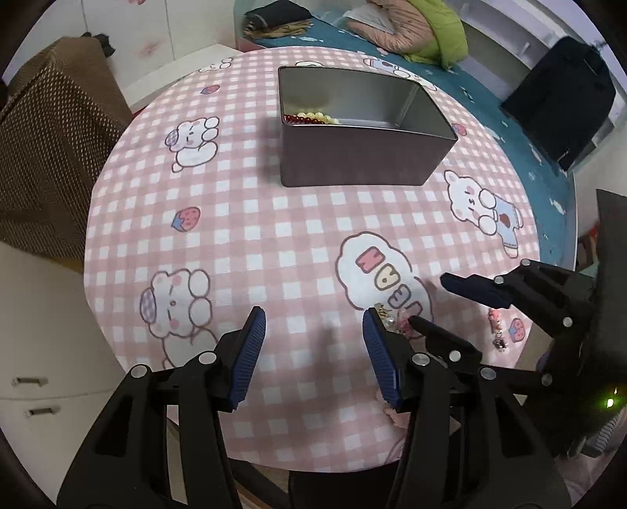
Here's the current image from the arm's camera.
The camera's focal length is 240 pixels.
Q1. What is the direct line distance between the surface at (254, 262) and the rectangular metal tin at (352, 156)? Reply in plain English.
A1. Around 10.7 cm, point to point.

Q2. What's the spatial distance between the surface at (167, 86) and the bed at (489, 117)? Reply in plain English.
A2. About 154.2 cm, straight-line.

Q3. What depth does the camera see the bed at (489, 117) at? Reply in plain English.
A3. About 83.9 cm.

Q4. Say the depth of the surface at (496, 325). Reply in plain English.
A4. 17.3 cm or so.

